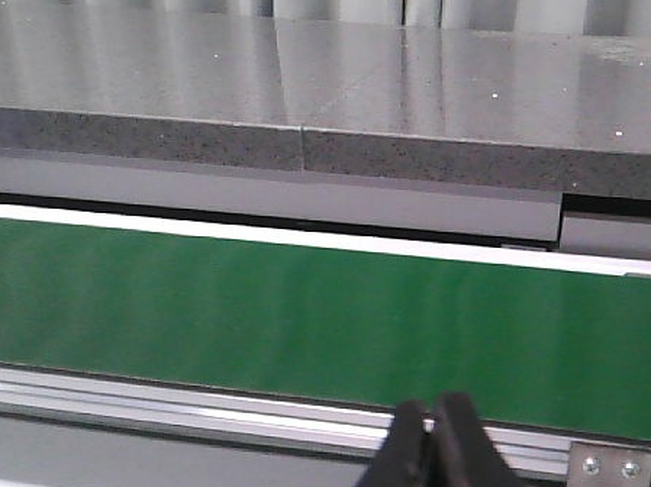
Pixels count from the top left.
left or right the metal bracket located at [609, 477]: right
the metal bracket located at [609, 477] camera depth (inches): 12
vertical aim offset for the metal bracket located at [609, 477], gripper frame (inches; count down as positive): +5
